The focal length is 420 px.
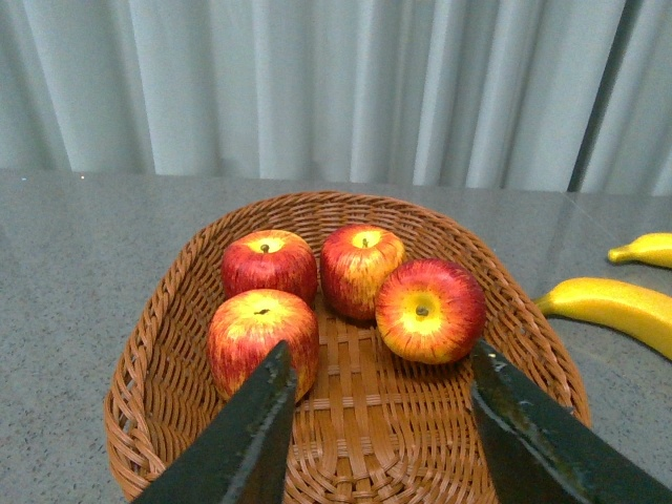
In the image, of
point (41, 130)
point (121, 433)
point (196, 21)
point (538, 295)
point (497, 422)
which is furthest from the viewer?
point (41, 130)

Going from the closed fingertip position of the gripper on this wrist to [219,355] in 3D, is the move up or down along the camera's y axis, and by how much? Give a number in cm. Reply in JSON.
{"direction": "down", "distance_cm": 3.2}

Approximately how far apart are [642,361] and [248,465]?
369 millimetres

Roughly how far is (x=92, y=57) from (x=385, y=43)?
0.421 m

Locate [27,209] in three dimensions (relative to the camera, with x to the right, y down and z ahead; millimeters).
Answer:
(-398, -64, 536)

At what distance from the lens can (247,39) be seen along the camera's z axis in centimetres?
57.5

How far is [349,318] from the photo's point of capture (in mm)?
343

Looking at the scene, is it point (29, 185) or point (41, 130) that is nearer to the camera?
point (29, 185)

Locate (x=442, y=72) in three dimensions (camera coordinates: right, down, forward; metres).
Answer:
(0.148, -0.258, 0.579)

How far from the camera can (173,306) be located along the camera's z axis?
27.1cm

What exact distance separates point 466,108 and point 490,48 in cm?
8.7

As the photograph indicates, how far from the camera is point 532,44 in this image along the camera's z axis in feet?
1.914

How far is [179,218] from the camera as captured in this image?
20.46 inches

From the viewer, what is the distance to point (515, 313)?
0.273 m

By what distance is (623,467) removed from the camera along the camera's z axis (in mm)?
62

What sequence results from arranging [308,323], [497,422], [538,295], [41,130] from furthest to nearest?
[41,130] → [538,295] → [308,323] → [497,422]

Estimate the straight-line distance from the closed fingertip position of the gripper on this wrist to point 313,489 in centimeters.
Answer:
15.4

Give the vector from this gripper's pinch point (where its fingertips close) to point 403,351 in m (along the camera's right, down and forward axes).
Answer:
(0.034, 0.037, 0.161)

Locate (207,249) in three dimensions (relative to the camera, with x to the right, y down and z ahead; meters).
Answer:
(-0.104, -0.008, 0.340)

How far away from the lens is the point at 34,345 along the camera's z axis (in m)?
0.319

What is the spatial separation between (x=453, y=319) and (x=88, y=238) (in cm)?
41.7

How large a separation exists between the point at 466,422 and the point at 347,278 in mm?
124

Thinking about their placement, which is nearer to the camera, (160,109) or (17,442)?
(17,442)

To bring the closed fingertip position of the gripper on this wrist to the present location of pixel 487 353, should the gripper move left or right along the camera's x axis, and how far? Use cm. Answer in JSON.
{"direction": "right", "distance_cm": 2.4}

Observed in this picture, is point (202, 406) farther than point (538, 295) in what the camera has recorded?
No

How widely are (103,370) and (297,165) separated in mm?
444

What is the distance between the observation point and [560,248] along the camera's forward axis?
48.7cm
